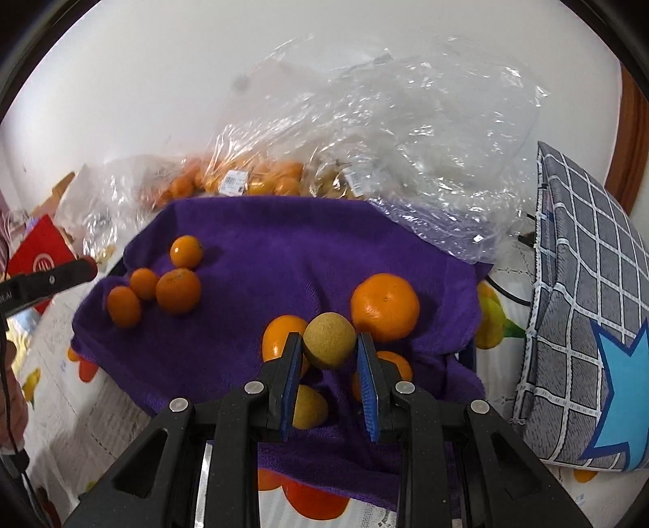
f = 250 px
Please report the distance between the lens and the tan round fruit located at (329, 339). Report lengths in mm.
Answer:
111
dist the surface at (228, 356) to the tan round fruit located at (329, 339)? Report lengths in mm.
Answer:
89
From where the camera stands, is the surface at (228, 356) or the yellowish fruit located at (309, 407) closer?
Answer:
yellowish fruit located at (309, 407)
